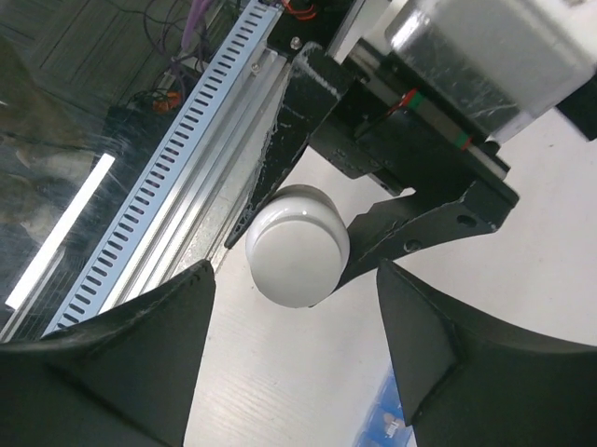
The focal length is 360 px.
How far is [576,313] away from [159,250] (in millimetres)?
446

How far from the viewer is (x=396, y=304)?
0.410 ft

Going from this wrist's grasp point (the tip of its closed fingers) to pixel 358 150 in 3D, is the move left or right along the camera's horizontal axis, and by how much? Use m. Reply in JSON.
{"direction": "right", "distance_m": 0.031}

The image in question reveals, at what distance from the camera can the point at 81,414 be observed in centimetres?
6.3

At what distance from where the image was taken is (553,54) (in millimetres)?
75

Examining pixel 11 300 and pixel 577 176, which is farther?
pixel 577 176

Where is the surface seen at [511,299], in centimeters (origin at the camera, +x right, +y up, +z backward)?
(22.3, -7.7, -37.9)

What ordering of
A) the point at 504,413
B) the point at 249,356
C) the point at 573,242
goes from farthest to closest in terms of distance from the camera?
1. the point at 573,242
2. the point at 249,356
3. the point at 504,413

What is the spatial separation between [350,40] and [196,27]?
188 mm

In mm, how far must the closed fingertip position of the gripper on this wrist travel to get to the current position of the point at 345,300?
240

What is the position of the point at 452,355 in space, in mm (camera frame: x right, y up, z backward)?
(34, -29, -80)

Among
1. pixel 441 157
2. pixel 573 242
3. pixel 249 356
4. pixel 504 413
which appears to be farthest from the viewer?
pixel 573 242

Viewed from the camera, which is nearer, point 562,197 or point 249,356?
point 249,356

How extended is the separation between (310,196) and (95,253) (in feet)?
1.007

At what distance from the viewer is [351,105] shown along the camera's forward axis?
16.4cm

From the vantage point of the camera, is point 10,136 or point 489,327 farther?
point 10,136

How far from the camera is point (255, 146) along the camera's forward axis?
1.353 ft

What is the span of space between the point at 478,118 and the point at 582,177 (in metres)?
0.423

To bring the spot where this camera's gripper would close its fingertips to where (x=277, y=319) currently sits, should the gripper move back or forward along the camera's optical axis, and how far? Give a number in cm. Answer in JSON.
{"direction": "forward", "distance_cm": 22.2}

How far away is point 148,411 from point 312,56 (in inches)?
4.57

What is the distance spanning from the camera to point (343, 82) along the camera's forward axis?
127 mm

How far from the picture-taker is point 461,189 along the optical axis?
0.143 metres

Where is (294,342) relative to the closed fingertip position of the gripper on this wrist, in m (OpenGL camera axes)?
(-0.004, -0.100, -0.218)

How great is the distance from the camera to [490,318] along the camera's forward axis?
0.089 m

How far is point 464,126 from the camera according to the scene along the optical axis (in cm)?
13.6

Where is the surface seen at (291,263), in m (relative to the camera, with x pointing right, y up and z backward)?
(-0.003, -0.015, -0.151)

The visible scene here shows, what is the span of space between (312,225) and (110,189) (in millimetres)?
333
